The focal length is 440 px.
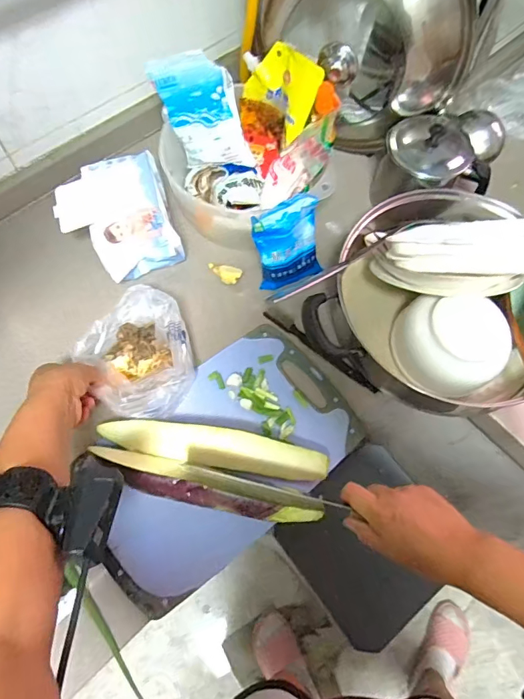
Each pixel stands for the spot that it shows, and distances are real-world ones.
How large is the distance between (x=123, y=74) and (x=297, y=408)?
22.38 inches

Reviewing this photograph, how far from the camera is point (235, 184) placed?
0.63m

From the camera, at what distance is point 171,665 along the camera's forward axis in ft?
3.71

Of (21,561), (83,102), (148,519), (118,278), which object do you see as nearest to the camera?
(21,561)

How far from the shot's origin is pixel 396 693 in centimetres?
112.0

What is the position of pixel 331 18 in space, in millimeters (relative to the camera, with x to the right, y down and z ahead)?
(101, -480, 643)

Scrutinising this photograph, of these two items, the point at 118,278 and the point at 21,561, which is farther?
the point at 118,278

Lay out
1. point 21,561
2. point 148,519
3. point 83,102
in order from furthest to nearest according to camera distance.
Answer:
1. point 83,102
2. point 148,519
3. point 21,561

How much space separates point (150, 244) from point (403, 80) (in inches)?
16.92

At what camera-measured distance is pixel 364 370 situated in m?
0.58

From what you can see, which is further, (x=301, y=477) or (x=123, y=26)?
(x=123, y=26)

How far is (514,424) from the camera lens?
0.59 metres

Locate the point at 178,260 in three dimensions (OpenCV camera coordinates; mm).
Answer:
(-120, -129, 641)

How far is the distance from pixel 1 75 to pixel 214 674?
4.293ft

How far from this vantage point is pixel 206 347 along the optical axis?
62.2 centimetres

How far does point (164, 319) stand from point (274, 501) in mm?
267

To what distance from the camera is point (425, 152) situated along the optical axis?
2.097 feet

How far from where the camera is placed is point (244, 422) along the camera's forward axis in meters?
0.57

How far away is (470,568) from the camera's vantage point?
0.39 m

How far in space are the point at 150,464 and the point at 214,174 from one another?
43.1 centimetres

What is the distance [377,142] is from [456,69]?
0.14 m

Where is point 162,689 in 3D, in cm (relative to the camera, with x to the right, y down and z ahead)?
(-25.3, 86.8, 112.9)

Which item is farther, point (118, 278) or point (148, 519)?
point (118, 278)
